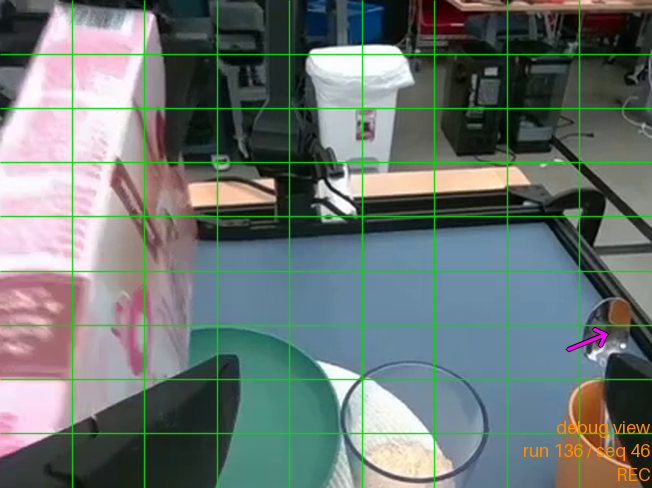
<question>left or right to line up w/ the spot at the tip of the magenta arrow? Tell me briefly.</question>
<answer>Right, judging by the image.</answer>
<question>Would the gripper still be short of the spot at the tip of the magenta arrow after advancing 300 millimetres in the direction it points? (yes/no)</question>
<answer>no</answer>
